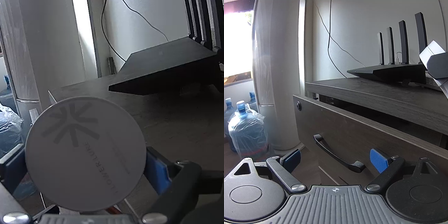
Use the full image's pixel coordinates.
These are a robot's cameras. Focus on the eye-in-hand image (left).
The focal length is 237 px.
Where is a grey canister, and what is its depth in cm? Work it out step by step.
Position in the image: (85, 153)
Opposite edges: (37, 119), (133, 188)
Apparent size = √((133 − 37)² + (188 − 119)²) = 118 px
Real size ≈ 6.4 cm
Depth = focal length × real size ÷ apparent size = 237 × 6.4 ÷ 118 = 12.9 cm
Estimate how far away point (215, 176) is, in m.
0.08
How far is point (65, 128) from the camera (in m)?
0.13
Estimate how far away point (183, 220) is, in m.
0.05
